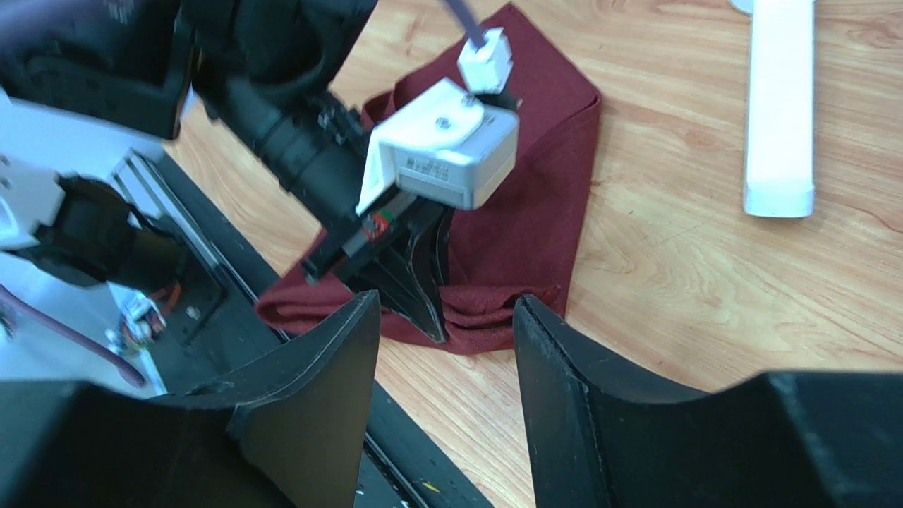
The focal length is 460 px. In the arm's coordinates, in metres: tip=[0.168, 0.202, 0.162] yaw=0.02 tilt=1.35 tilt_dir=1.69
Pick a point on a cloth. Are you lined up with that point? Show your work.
Cloth: at (516, 237)
Where the gripper would land, going straight down: (557, 381)
Gap right in the picture ≈ -0.017 m
Gap up in the picture ≈ 0.100 m
Picture right, in the arm's axes = (cos(yaw), sin(yaw)) = (cos(0.02), sin(0.02)) = (1.000, 0.020)
Picture up, in the arm's axes = (-sin(yaw), cos(yaw)) = (-0.020, 1.000)
Move = gap right * picture right + gap up * picture up = -0.017 * (1.000, 0.020) + 0.100 * (-0.020, 1.000) = (-0.019, 0.100) m
Goal = tip + move = (0.168, 0.202) + (-0.019, 0.100) = (0.149, 0.302) m
Distance to move = sqrt((-0.019)^2 + 0.100^2) = 0.102 m
Lined up (within 0.02 m)? 0.102 >= 0.02, so no
